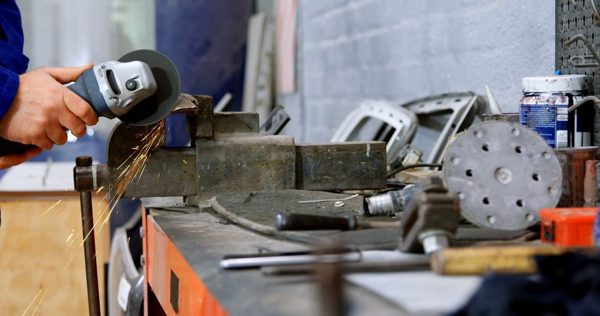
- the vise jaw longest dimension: 0.45 metres
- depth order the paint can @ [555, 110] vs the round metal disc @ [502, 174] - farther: the paint can
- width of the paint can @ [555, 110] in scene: 0.11 metres
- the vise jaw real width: 0.13 metres
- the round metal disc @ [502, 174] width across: 0.15 metres
